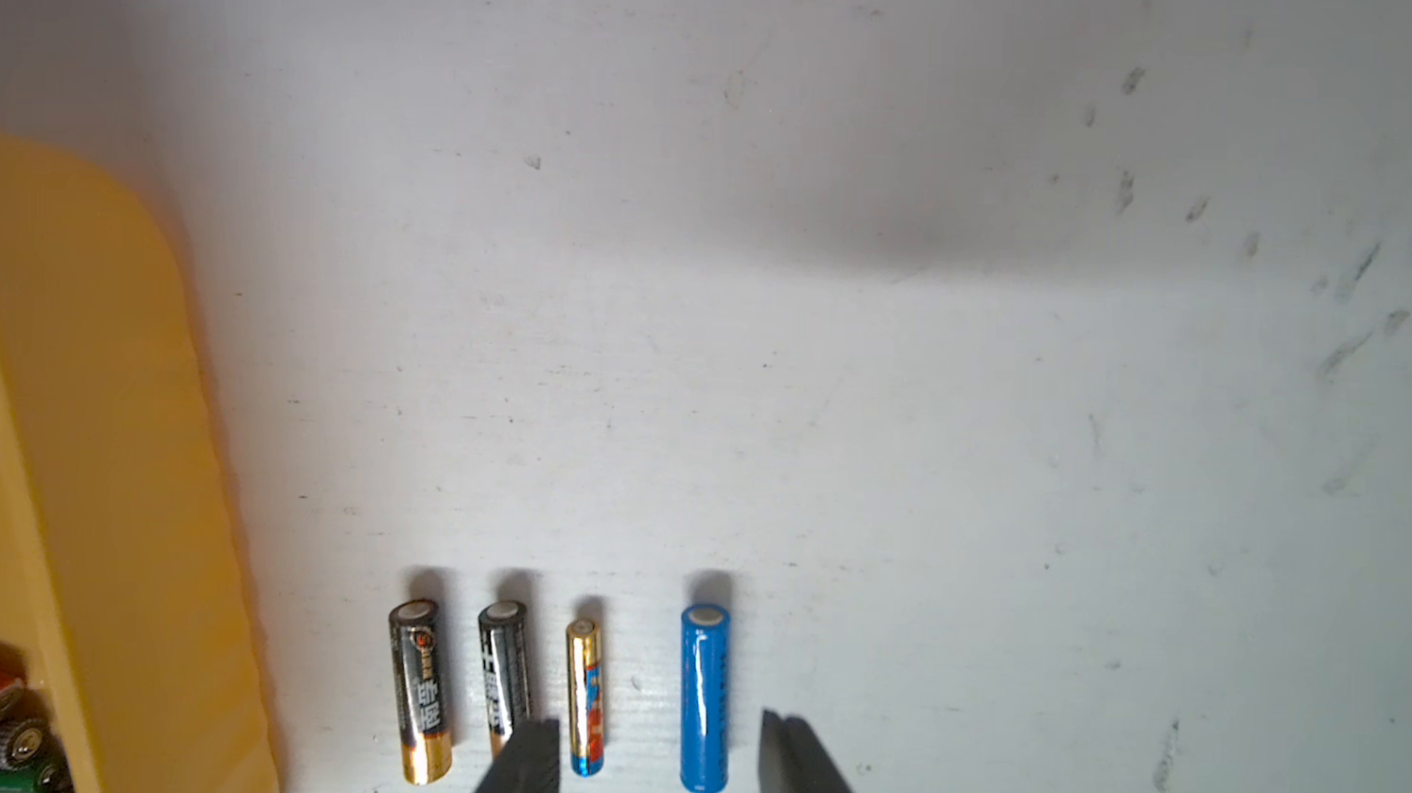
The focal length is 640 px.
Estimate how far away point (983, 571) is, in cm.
17.5
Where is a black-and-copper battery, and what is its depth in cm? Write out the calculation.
Position in the image: (415, 615)
Opposite edges: (412, 600), (429, 782)
Apparent size = sqrt((429 - 412)^2 + (782 - 600)^2) = 183 px
Physical size ≈ 5.1 cm
Distance = focal length * physical size / apparent size = 640 * 5.1 / 183 = 17.8 cm
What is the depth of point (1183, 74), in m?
0.152
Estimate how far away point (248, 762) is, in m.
0.186
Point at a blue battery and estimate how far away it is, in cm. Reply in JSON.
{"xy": [705, 619], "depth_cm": 17.5}
